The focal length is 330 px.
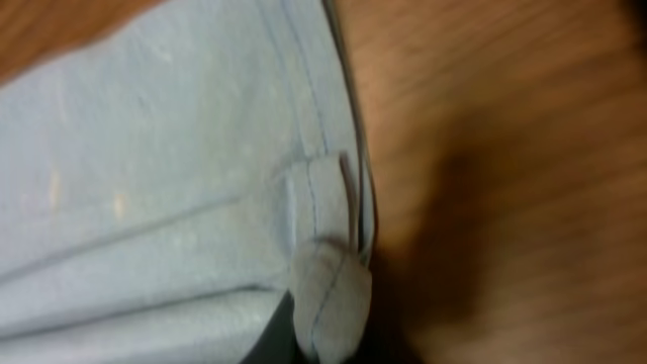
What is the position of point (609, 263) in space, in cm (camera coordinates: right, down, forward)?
(7.5, 2.1, 8.4)

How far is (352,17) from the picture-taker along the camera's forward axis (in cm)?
9.4

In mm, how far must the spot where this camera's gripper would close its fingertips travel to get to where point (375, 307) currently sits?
19

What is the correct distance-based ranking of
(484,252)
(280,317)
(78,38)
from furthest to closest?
(78,38) > (484,252) > (280,317)

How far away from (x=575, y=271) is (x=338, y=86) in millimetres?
81

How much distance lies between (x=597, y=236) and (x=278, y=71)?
0.317 feet

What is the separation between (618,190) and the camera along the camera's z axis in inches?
3.21

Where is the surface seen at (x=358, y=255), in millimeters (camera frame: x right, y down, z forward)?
(11, 22, 97)

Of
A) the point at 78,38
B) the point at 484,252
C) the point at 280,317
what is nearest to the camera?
the point at 280,317

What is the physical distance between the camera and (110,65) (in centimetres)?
11.1

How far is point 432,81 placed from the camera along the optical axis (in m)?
0.090

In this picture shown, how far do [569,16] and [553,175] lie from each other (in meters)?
0.040

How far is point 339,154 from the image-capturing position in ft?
0.309

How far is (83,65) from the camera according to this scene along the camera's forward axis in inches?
4.49

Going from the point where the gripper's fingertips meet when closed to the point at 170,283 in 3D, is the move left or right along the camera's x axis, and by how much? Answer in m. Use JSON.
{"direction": "left", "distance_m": 0.051}

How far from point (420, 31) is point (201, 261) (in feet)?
0.315

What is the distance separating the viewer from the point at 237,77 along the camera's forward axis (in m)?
0.100

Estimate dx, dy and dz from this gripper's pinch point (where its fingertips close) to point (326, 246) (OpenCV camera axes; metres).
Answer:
(0.002, -0.016, 0.000)

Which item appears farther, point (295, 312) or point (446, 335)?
point (446, 335)

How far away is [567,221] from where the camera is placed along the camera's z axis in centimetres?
8.5

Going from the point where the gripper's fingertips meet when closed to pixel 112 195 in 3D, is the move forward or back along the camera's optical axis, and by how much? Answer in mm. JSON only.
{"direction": "forward", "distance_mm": 22}

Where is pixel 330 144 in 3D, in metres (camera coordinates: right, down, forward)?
(0.003, -0.011, 0.095)

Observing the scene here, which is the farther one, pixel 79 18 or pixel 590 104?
pixel 79 18

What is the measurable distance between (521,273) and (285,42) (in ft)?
0.304

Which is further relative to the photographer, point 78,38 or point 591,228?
point 78,38

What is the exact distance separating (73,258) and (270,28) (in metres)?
0.111

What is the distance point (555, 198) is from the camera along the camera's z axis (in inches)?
3.36
